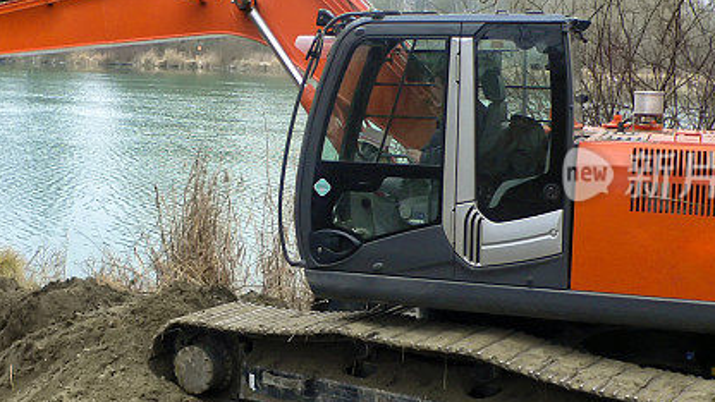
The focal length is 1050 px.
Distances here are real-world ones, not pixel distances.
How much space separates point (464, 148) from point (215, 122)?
1117 centimetres

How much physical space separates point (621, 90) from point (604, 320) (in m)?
3.66

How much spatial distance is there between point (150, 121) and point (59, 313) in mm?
10165

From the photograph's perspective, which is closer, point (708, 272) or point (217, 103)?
point (708, 272)

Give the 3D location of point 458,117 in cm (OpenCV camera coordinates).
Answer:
(41, -35, 439)

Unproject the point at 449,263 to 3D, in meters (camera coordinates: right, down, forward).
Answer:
(0.39, 0.27, 4.54)

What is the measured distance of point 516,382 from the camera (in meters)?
4.46

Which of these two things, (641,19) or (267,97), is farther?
(267,97)

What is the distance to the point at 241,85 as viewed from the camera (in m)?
21.0

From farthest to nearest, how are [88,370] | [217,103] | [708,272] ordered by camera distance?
[217,103] > [88,370] > [708,272]

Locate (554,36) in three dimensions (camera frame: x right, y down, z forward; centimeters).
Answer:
(80, -67, 437)

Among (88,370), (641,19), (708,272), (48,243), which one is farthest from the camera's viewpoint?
(48,243)

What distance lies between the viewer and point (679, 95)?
7830 millimetres

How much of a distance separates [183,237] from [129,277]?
95 cm

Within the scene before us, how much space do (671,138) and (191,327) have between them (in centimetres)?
237

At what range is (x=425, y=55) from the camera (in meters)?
4.46

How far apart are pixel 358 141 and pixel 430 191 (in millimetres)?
386

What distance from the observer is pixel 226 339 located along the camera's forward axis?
16.6 ft

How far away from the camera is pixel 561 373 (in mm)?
4213

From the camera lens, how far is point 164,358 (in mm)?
5265

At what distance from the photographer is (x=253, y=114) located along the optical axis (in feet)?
52.5

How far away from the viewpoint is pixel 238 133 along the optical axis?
1407 centimetres

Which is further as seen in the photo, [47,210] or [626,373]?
[47,210]
